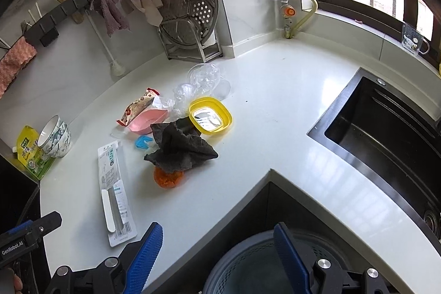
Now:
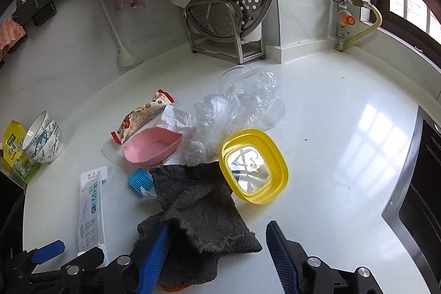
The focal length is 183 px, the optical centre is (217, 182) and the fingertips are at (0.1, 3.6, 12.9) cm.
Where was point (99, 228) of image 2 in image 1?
[117, 171]
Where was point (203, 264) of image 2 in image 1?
[183, 159]
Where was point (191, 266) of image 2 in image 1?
[176, 164]
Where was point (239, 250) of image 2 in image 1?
[204, 153]
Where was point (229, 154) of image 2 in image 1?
[194, 111]
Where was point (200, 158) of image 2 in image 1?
[178, 117]
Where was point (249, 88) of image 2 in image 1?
[203, 76]
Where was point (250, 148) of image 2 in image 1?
[207, 108]
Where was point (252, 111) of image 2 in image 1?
[204, 86]
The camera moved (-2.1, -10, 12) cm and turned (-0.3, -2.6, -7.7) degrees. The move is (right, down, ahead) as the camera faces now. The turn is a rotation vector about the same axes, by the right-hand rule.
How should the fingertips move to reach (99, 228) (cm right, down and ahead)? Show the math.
In image 1: (117, 171)
Lens distortion: too large to triangulate
Estimated depth ≈ 18.3 cm
Right of the camera ≈ -14.3 cm
Down from the camera ≈ 5.5 cm
Offset = (right, down, depth) - fingertips = (-14.3, 5.5, 18.3) - (0.1, 3.6, 12.9) = (-14.4, 1.9, 5.4) cm
Would the fingertips close on that exact spot? no
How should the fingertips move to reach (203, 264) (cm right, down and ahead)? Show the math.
In image 1: (183, 159)
Lens distortion: small
Corrected for the turn = (183, 159) rotated by (0.3, 2.6, 7.7) degrees = (195, 154)
Shift in y = 154 - 264 = -110 px
Pixels from centre = 154 - 182 = -28 px
Depth = (focal length * move down - pixels from centre * move ahead) / shift = (183 * (-10) - (-28) * 12) / (-110) = (-1830 - (-336)) / (-110) = -1494 / (-110) = 13.6 cm
Right of the camera ≈ -1.2 cm
Down from the camera ≈ 6.5 cm
Offset = (right, down, depth) - fingertips = (-1.2, 6.5, 13.6) - (0.1, 3.6, 12.9) = (-1.3, 2.9, 0.7) cm
Would the fingertips close on that exact spot? no
